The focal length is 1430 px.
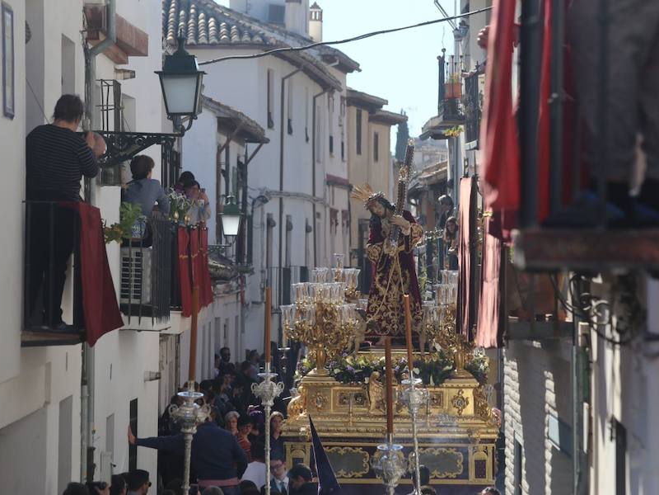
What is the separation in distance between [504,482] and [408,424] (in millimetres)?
1561

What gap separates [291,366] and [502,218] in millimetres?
21499

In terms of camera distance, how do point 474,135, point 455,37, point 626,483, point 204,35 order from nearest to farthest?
1. point 626,483
2. point 474,135
3. point 455,37
4. point 204,35

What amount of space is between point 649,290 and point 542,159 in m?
0.96

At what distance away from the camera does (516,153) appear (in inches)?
214

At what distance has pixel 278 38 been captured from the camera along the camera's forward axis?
40.5 meters

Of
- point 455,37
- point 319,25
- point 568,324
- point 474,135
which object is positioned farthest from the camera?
point 319,25

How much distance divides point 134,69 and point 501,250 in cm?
840

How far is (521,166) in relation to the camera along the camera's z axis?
536 cm

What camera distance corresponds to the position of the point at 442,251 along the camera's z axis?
82.2ft

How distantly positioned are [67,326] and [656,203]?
6341 millimetres

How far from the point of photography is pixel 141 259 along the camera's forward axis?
1375cm

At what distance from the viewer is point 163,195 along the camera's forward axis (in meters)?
14.3

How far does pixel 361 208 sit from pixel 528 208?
5196cm

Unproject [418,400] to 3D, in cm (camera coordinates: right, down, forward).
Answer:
(57, 98, 914)

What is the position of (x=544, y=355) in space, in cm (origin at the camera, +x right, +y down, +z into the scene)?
(166, 83, 1100)

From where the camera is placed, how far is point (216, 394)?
1953 cm

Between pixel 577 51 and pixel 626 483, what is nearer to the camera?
pixel 577 51

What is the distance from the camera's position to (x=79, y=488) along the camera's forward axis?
9.93m

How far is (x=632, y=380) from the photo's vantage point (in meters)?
6.84

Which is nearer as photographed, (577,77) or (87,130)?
(577,77)

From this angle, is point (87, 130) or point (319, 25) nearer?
point (87, 130)

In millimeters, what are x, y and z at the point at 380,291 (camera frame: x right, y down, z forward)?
(574, 491, 15948)
